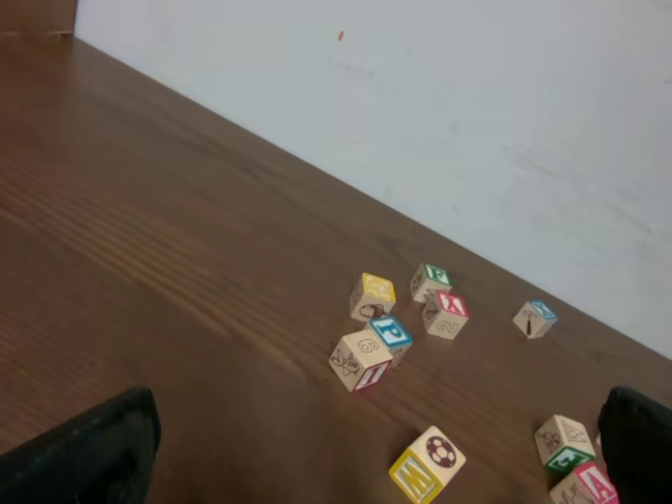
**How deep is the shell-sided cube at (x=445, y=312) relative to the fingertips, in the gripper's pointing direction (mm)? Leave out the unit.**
279

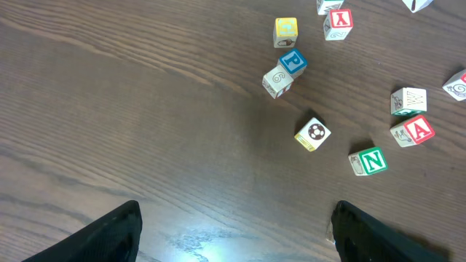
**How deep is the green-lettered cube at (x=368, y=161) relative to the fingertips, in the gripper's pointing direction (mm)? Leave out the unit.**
175

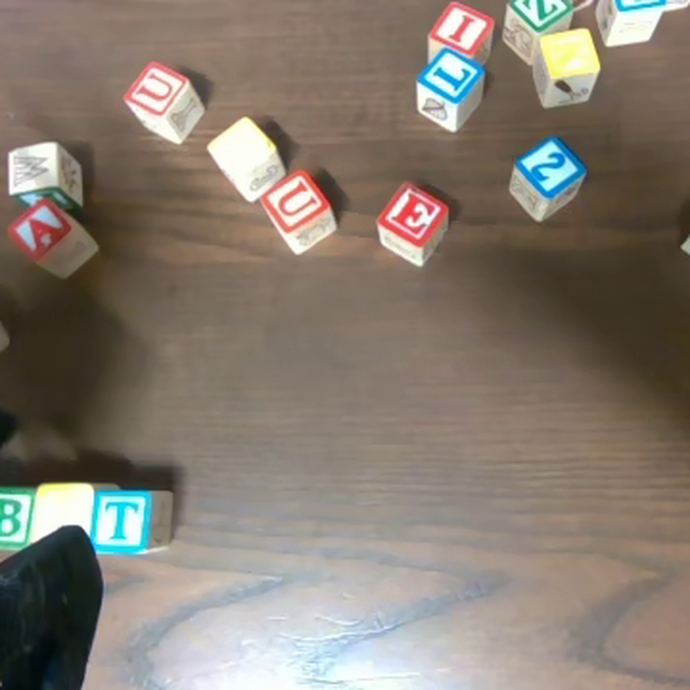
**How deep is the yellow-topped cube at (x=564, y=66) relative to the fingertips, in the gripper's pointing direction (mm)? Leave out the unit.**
326

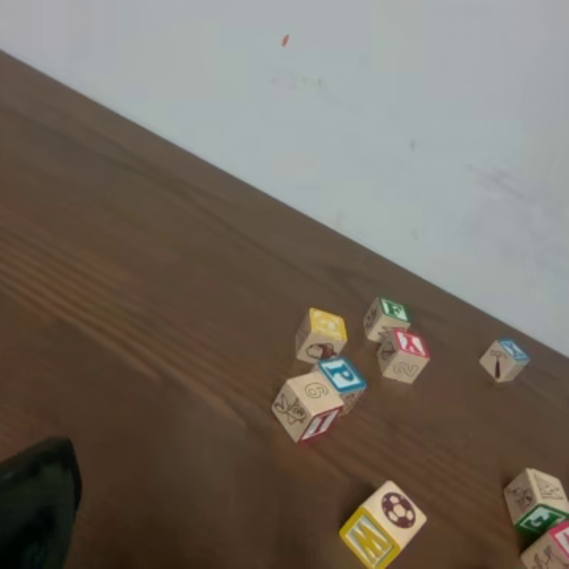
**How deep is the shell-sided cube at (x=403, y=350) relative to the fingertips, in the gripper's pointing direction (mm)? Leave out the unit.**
281

